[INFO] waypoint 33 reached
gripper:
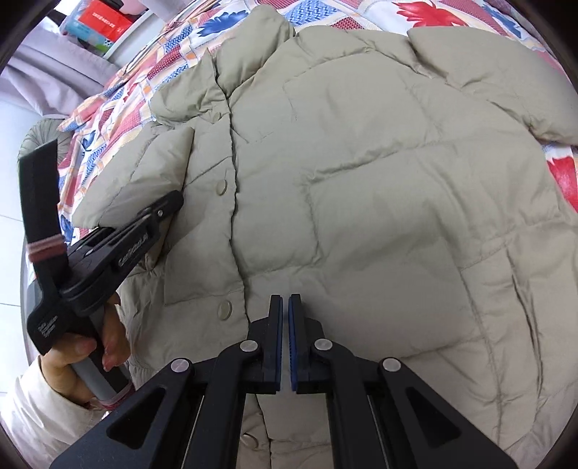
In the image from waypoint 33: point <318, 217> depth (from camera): 13.7 centimeters
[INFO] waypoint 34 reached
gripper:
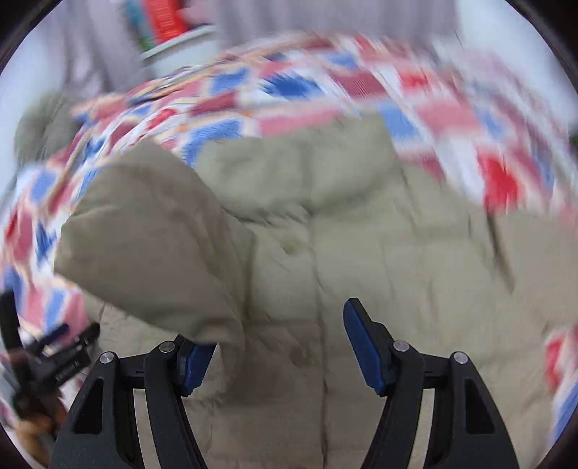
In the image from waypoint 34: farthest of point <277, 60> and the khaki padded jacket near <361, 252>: point <277, 60>
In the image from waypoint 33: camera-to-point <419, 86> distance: 11.3 centimeters
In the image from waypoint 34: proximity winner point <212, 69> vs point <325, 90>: point <325, 90>
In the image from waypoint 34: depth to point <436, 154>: 25.7 centimeters
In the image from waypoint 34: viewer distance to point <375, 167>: 19.9 centimeters
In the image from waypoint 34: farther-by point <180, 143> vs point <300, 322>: 15.8 centimeters
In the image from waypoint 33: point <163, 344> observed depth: 16.1 centimeters
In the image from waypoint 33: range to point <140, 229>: 12.7 centimeters
